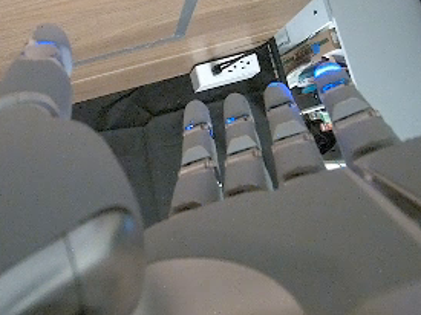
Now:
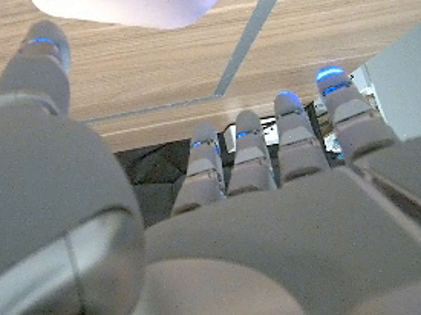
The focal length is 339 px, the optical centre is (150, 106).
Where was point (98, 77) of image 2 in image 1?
[54, 22]
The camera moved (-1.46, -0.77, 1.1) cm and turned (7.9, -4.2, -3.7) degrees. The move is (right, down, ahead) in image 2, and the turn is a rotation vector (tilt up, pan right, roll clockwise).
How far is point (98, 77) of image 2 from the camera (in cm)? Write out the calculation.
In image 1: (54, 22)
Lens distortion: small, but non-square pixels can throw off triangulation
Depth by eye ≈ 35.1 cm
